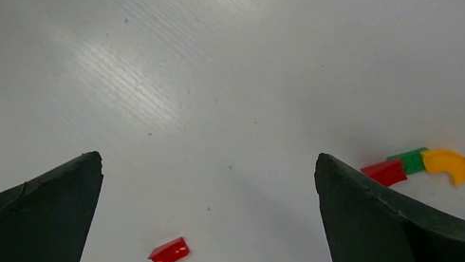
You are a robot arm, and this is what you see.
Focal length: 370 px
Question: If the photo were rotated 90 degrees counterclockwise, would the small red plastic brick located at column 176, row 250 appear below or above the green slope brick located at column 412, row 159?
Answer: Below

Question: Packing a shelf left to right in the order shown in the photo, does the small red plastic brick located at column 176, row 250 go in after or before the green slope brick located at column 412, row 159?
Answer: Before

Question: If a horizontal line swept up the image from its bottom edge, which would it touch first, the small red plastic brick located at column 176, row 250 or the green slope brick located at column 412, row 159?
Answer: The small red plastic brick

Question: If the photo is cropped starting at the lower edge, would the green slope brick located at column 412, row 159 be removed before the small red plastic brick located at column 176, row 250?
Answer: No

